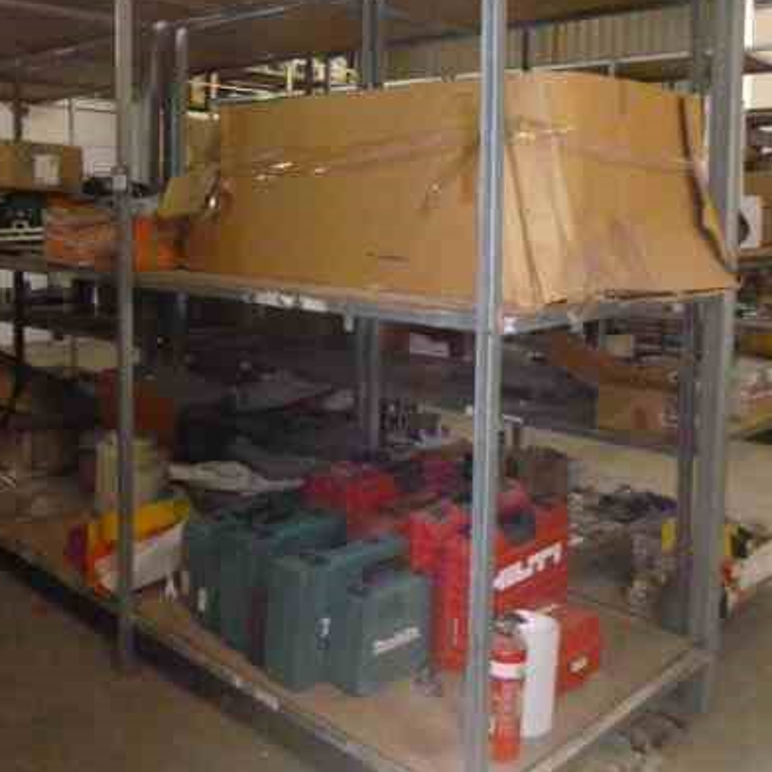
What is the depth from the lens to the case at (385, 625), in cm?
257.4
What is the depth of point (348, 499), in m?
3.25
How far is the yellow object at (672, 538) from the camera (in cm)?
330.3
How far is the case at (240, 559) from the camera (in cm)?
297.8
